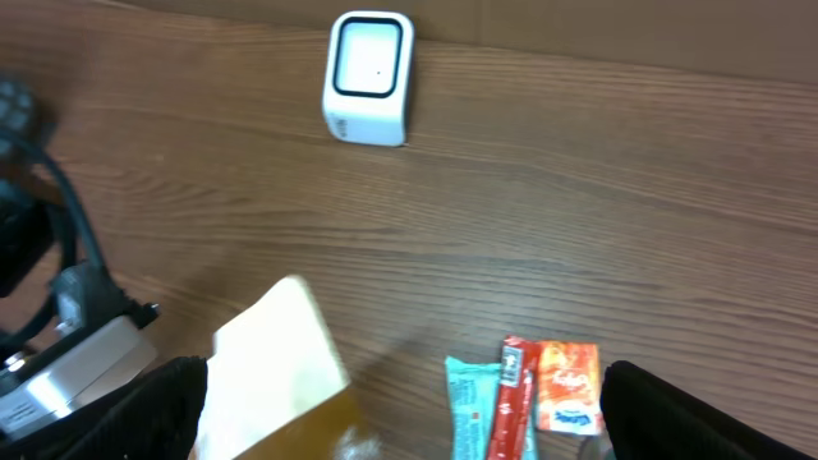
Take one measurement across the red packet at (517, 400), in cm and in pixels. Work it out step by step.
True size ≈ 2.9 cm
Opposite edges: (497, 397), (531, 402)
Size in the image = √((531 − 497)² + (402 − 397)²) = 34 px
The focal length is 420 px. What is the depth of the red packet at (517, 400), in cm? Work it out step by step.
Distance = focal length × true size / size in the image = 420 × 2.9 / 34 = 35.8 cm
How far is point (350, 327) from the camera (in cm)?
42.5
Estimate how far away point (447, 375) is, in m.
0.40
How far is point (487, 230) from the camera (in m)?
0.44
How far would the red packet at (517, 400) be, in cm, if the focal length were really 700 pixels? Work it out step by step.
Distance = focal length × true size / size in the image = 700 × 2.9 / 34 = 59.7 cm
